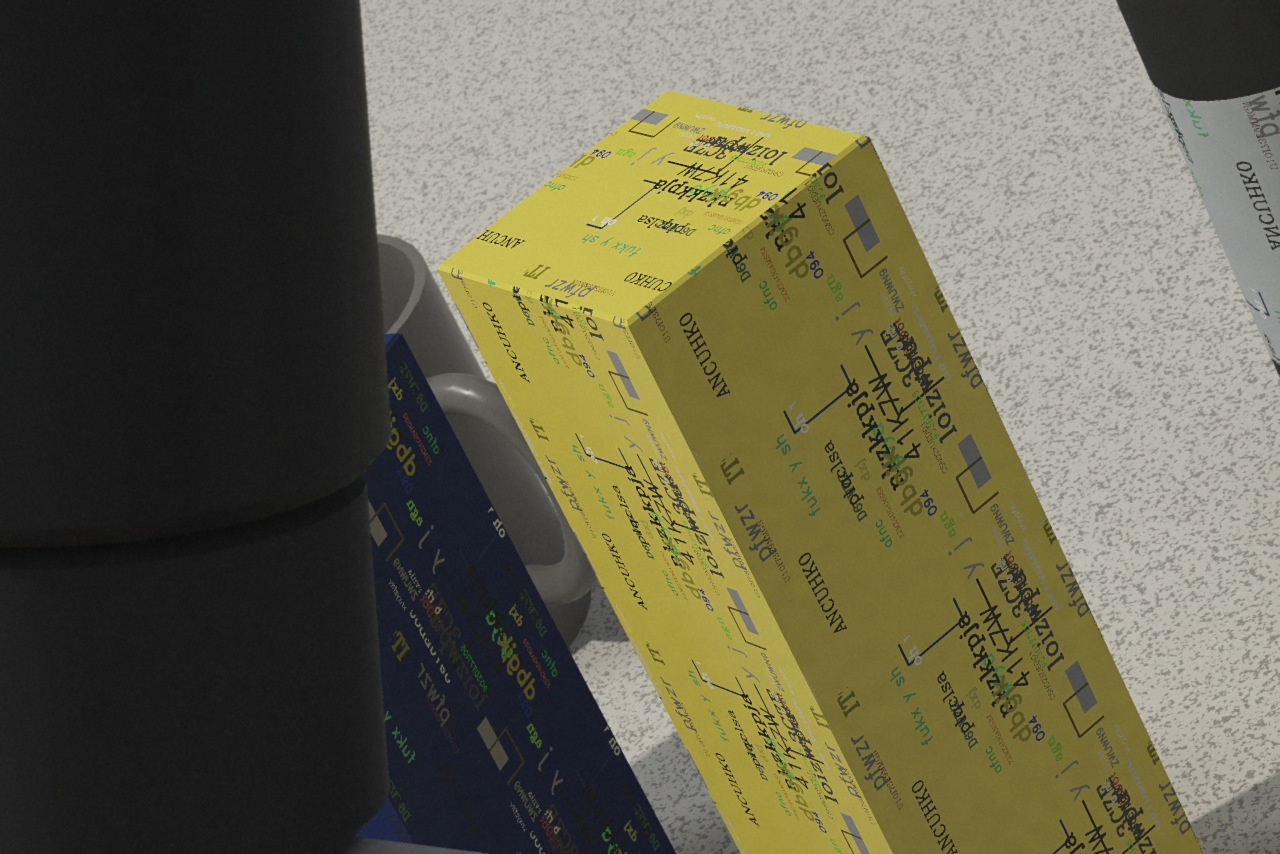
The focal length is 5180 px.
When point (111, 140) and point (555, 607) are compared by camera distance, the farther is point (555, 607).
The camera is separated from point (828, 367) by 96 cm.
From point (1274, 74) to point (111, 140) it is 54 cm.
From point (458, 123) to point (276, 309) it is 95 cm.
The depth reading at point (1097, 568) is 121 cm.
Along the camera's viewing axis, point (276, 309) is 63 cm out.
